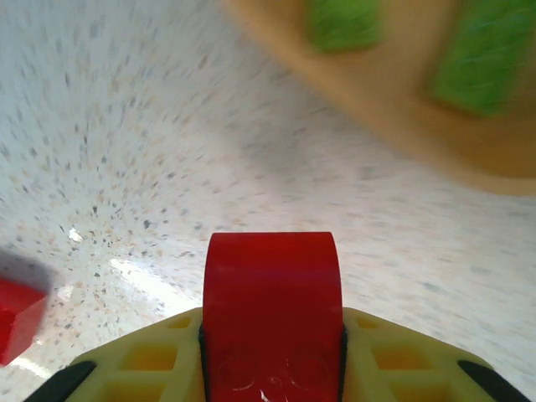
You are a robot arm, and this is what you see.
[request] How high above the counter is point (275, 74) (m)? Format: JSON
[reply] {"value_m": 0.000}
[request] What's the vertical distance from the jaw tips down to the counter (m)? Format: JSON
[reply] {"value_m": 0.080}
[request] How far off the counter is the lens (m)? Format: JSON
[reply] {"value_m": 0.167}
